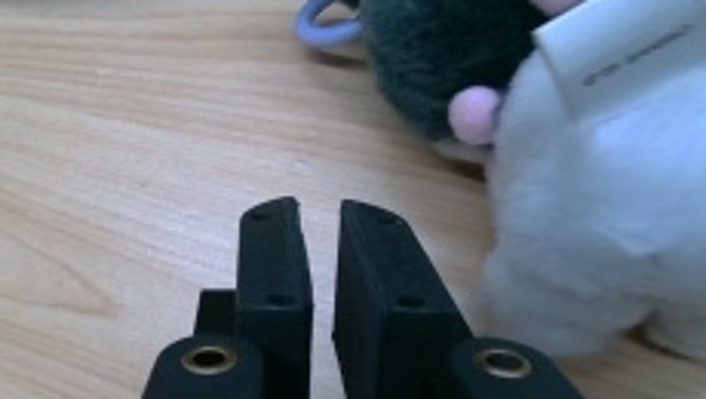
**depth check: the surface at x=649, y=394 beyond the white tag located at x=627, y=32? Return a boolean.**
True

**depth check: the surface at x=474, y=136 beyond the surface at x=630, y=118? Return a boolean.**
True

**depth check: the surface at x=204, y=397 beyond the plush toy located at x=612, y=127? Return a boolean.**
False

**depth check: the surface at x=336, y=93 beyond the surface at x=148, y=311? Return a boolean.**
True

**Looking at this photo, what's the depth of the surface at x=102, y=201? Roughly is fine. Don't use digits.**
One hundred fifty-two millimetres.

**need distance the surface at x=336, y=93 to the white tag located at x=627, y=32
Roughly is fine. Don't use digits.**
Ninety-one millimetres.

**Give me the direct distance from the surface at x=630, y=118 to the surface at x=474, y=136. Roughly is fine. Don't use digits.**
Thirty-four millimetres.

**Let me check the distance from the plush toy located at x=612, y=127 to the surface at x=102, y=201. Roughly is fine. Don't use digits.**
One hundred eleven millimetres.

